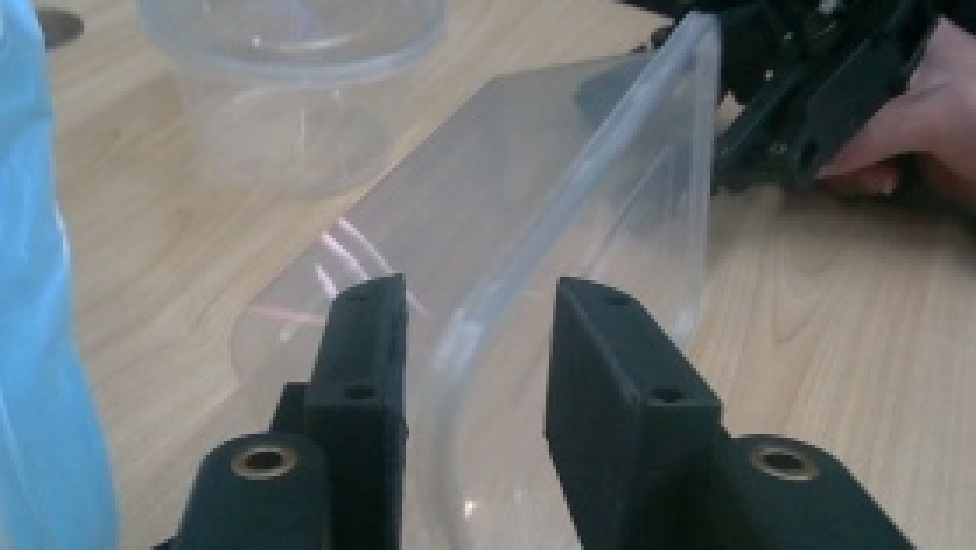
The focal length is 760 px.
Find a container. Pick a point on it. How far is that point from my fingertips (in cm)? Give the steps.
Where the fingertips would meet: pixel (473, 370), depth ≈ 11.4 cm
Container: pixel (292, 22), depth ≈ 31.0 cm
Ahead = object depth - fingertip depth = 31.0 - 11.4 = 19.6 cm
Right of the fingertips ≈ -5.8 cm
Down from the fingertips ≈ -12.9 cm
Distance = sqrt(ahead^2 + right^2 + down^2) = sqrt(19.6^2 + (-5.8)^2 + (-12.9)^2) = 24.2 cm
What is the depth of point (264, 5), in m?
0.319
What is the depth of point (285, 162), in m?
0.329
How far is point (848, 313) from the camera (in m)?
0.296
